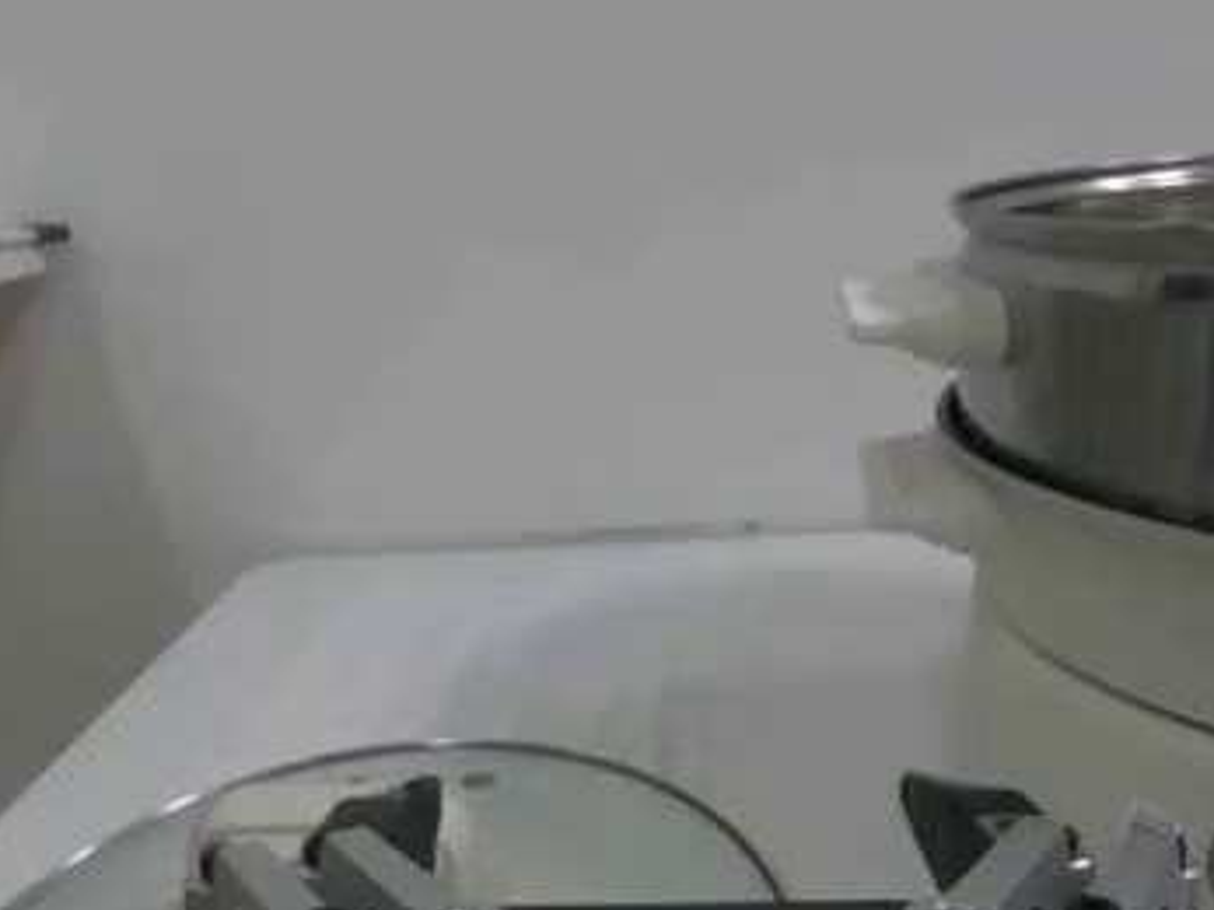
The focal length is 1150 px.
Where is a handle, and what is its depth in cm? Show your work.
Location: (928, 309)
Edge pixels: (844, 313), (1005, 313)
Size in the image = 1005 - 844 = 161 px
True size: about 4.8 cm
Distance = focal length * true size / size in the image = 1150 * 4.8 / 161 = 34.3 cm
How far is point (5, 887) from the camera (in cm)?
43.2
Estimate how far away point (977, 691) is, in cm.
40.2
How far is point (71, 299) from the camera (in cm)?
71.3
